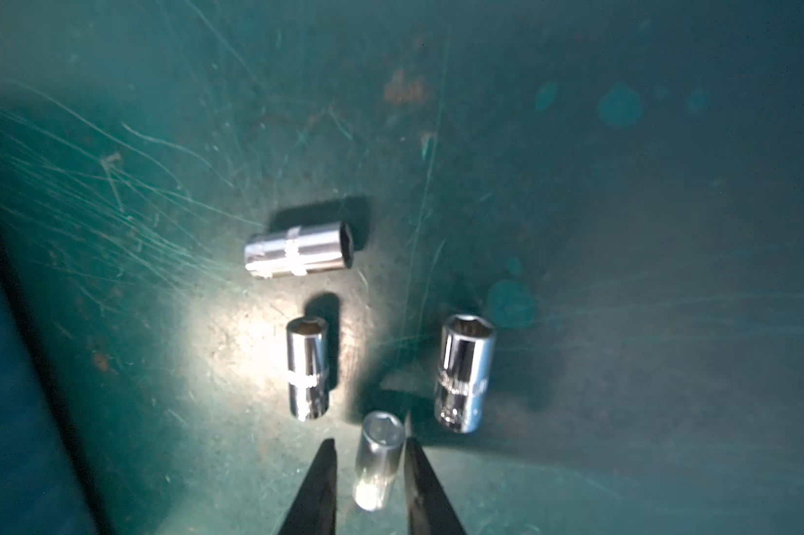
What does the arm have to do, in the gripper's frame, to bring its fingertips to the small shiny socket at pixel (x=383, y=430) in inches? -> 0.2 inches to the right, 0.4 inches up, 0.2 inches forward.
